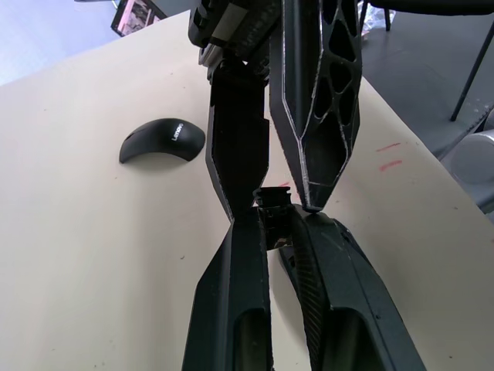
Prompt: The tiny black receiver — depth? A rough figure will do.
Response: approx. 4 inches

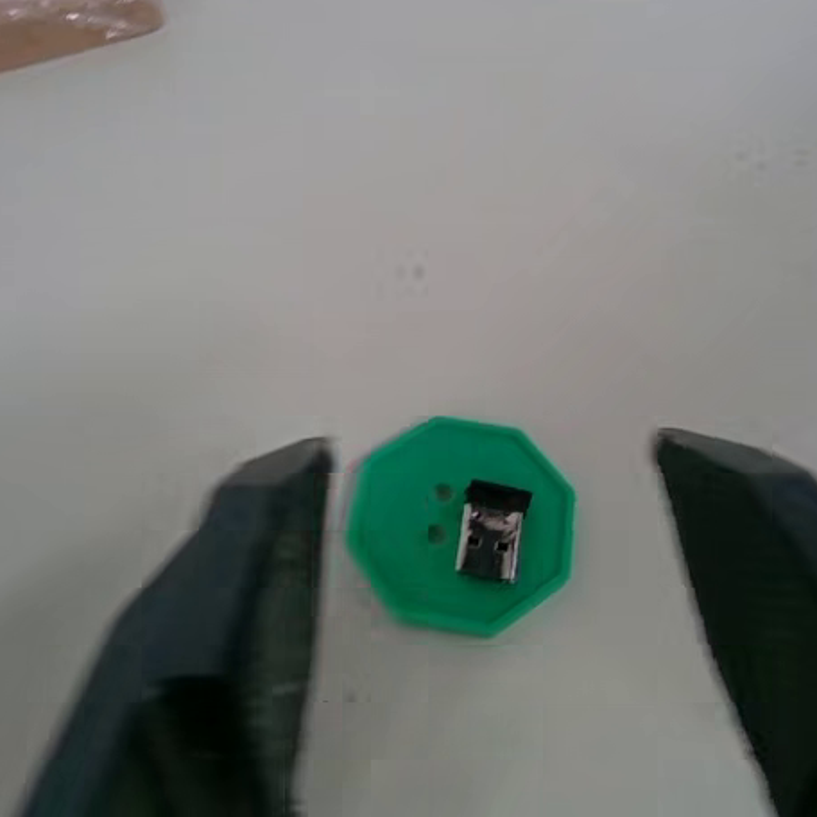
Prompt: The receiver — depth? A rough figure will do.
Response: approx. 6 inches

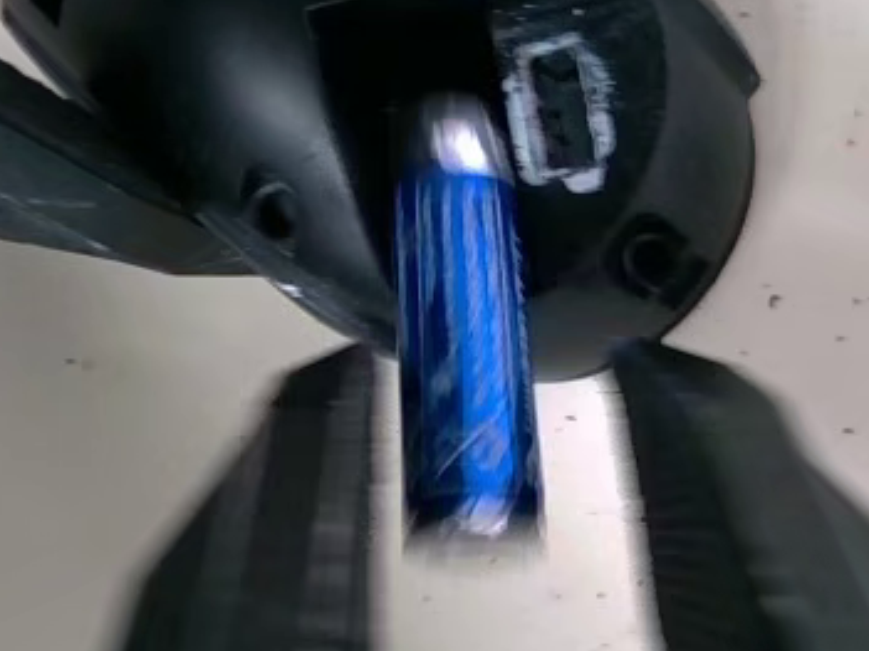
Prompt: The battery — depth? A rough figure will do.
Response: approx. 4 inches

